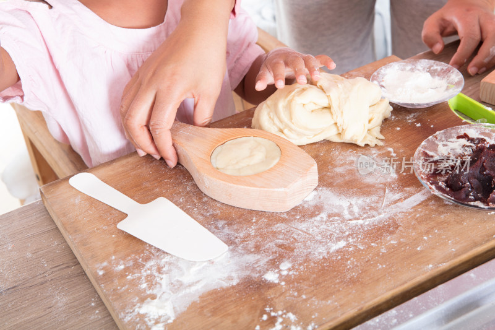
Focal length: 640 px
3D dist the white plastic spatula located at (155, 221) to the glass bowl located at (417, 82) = 414 millimeters.
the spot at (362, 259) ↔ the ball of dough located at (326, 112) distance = 224 millimeters.
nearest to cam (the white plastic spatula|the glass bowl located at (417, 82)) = The white plastic spatula.
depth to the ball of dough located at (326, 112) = 838 millimeters.
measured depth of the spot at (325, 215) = 748 millimeters.
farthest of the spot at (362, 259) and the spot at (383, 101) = The spot at (383, 101).
